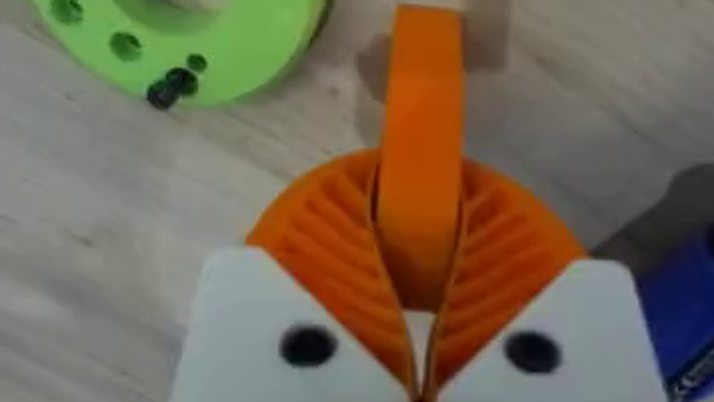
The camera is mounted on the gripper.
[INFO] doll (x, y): No doll in this image
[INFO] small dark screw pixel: column 169, row 87
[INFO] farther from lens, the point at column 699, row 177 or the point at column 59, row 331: The point at column 59, row 331
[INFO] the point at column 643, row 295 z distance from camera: 9.7 in
